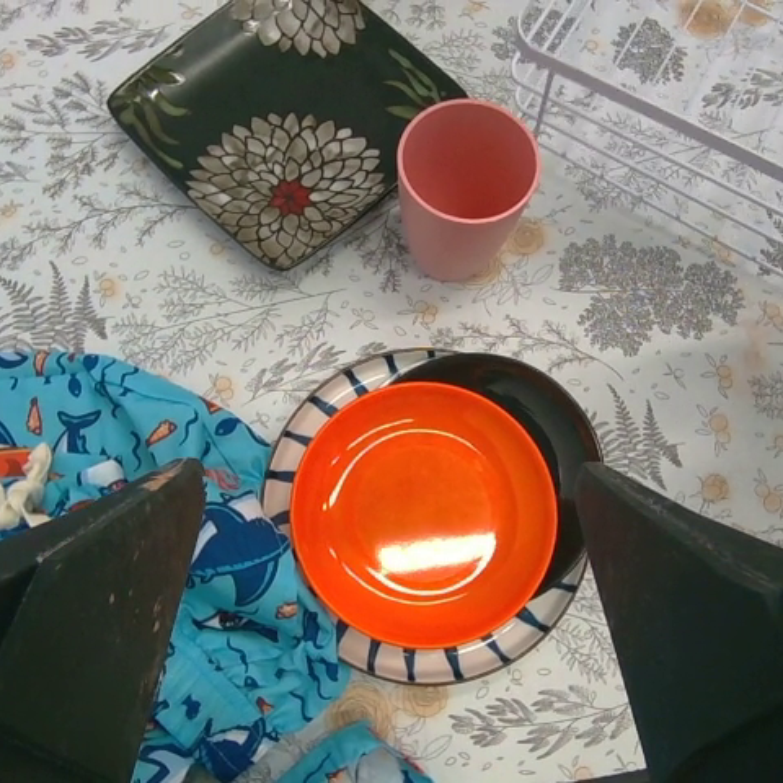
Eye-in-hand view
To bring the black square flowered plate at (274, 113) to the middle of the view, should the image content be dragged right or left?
right
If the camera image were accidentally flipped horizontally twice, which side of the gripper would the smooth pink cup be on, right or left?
right
